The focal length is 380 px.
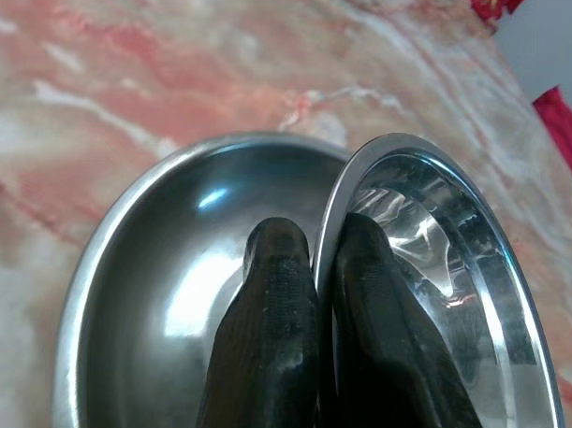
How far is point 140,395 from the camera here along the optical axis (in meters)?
0.12

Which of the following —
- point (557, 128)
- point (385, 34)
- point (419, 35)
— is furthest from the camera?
point (557, 128)

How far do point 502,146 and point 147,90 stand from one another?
38.7 centimetres

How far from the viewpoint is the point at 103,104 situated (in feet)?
0.63

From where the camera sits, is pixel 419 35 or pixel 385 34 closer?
pixel 385 34

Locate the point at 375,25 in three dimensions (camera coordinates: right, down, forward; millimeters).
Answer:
(104, -220, 440)

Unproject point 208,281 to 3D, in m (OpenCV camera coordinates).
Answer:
(-0.033, 0.028, 0.158)

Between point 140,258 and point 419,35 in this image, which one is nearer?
point 140,258

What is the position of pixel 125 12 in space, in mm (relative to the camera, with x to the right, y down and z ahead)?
(-101, -128, 239)

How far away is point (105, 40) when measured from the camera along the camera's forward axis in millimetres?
217

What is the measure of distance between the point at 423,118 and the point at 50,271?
0.33m

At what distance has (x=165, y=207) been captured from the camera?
0.488 ft

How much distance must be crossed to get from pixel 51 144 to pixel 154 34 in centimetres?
11.4

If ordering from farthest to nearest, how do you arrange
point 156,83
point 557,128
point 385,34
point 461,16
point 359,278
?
point 557,128 → point 461,16 → point 385,34 → point 156,83 → point 359,278

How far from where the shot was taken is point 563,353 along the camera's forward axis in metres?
0.27

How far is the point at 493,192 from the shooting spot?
350 mm

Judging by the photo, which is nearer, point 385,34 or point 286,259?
point 286,259

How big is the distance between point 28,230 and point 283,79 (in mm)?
198

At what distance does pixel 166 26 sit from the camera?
0.820 feet

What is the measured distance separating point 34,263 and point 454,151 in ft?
1.12

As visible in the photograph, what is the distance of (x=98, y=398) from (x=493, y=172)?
0.39 metres

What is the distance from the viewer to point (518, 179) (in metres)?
0.40

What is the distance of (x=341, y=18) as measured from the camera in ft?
1.31
